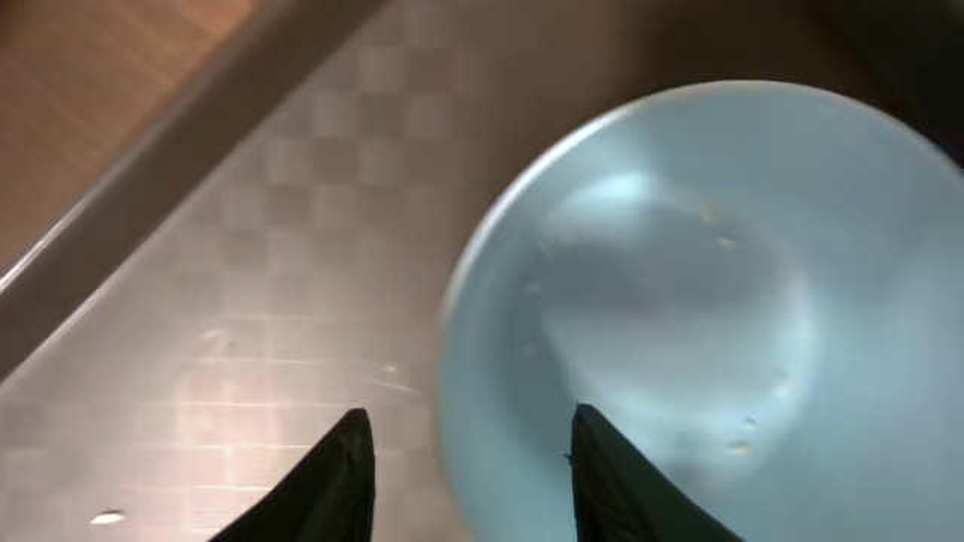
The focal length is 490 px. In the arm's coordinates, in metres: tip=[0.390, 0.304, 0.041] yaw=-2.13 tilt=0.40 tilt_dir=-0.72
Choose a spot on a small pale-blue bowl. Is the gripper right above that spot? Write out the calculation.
Small pale-blue bowl: pixel (663, 286)
Spot straight below the gripper: (468, 388)
Gap right in the picture ≈ 0.054 m
Gap up in the picture ≈ 0.029 m
Picture right, in the arm's axes = (cos(yaw), sin(yaw)) = (cos(-2.13), sin(-2.13)) = (-0.531, -0.848)
Picture up, in the arm's axes = (-sin(yaw), cos(yaw)) = (0.848, -0.531)
Move = gap right * picture right + gap up * picture up = 0.054 * (-0.531, -0.848) + 0.029 * (0.848, -0.531) = (-0.004, -0.061) m
Target = tip + move = (0.390, 0.304) + (-0.004, -0.061) = (0.386, 0.243) m
Distance to move = sqrt((-0.004)^2 + (-0.061)^2) = 0.061 m
Lined up (within 0.02 m)? 0.061 >= 0.02, so no
